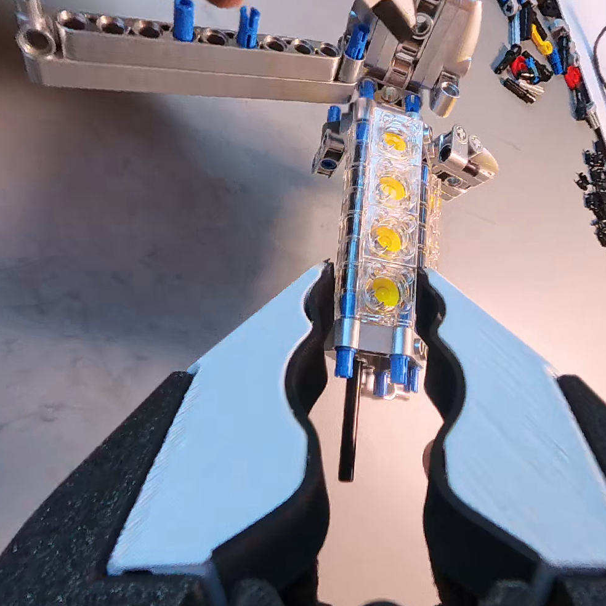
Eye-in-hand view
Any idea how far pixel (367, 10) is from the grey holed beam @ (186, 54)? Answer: My estimate is 53 millimeters.
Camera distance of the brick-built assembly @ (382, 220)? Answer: I'd say 143 millimeters.
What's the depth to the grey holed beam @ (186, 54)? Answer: About 147 millimeters.
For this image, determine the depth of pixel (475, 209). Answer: About 261 millimeters from the camera.
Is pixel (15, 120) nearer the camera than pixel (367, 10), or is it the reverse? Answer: The nearer one is pixel (367, 10).
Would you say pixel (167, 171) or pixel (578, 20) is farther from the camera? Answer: Pixel (578, 20) is further away.
